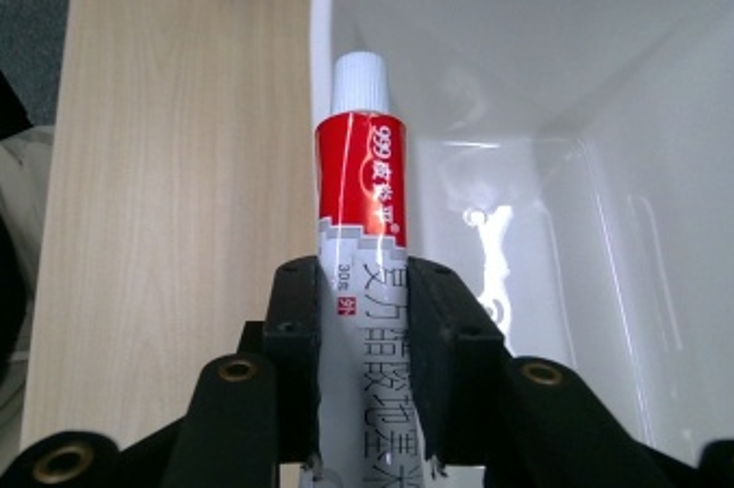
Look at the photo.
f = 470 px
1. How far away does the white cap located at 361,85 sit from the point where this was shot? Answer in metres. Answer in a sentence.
Seen from the camera, the white cap located at 361,85 lies at a depth of 0.111 metres.
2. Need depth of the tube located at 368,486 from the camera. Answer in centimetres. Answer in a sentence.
The tube located at 368,486 appears at a camera distance of 7.8 centimetres.
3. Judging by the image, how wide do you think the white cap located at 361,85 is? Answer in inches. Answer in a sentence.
The real width of the white cap located at 361,85 is roughly 0.5 inches.
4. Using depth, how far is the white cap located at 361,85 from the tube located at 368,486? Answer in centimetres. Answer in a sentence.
The distance of the white cap located at 361,85 from the tube located at 368,486 is about 8.6 centimetres.
